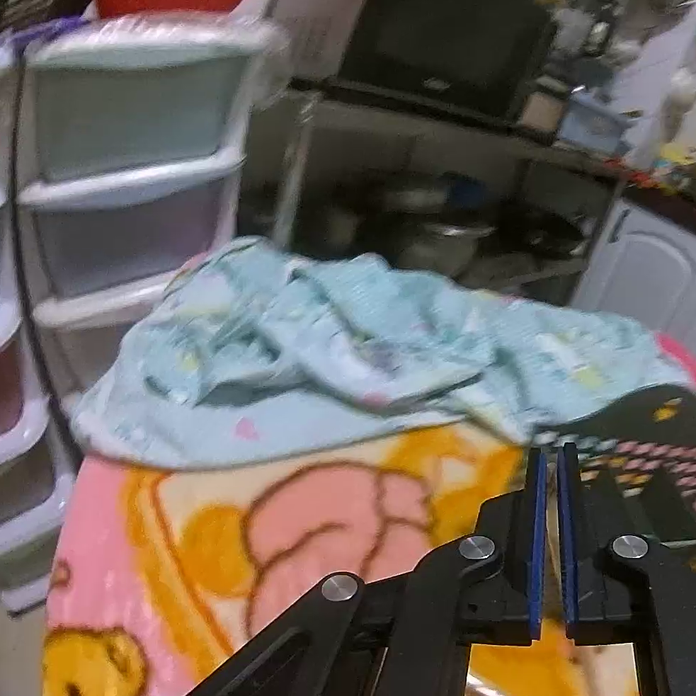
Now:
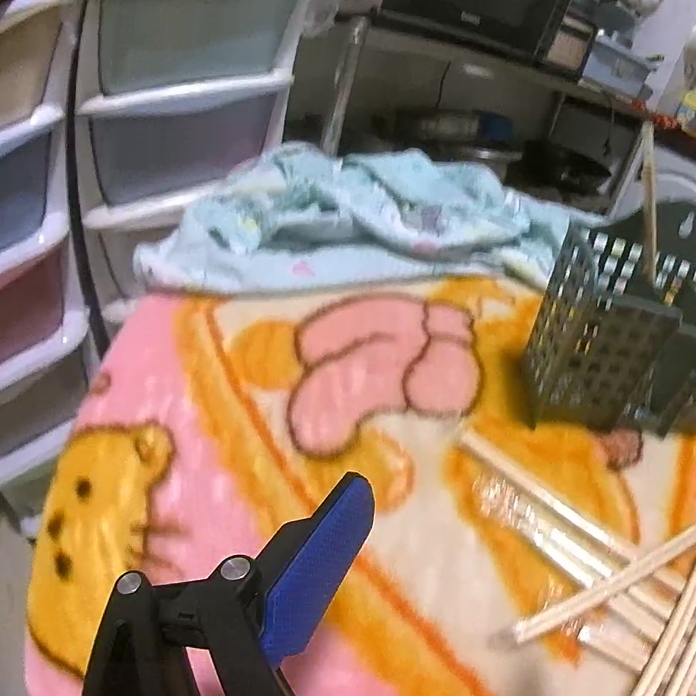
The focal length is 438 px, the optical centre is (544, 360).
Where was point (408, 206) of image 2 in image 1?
[360, 337]
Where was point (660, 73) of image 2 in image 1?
[638, 127]
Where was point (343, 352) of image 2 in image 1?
[294, 549]
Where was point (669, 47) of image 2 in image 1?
[648, 100]
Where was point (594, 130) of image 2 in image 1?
[569, 187]
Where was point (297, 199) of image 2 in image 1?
[238, 331]
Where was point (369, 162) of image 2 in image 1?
[319, 274]
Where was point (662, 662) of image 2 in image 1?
out of view
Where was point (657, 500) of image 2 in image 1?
[621, 688]
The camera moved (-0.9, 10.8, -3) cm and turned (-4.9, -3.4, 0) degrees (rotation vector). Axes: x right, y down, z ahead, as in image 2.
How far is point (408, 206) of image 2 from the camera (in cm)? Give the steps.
In image 1: (360, 337)
Lens distortion: too large to triangulate
Depth ≈ 43.3 cm
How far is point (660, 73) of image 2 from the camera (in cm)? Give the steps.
In image 1: (638, 127)
Lens distortion: too large to triangulate
Depth ≈ 148.5 cm
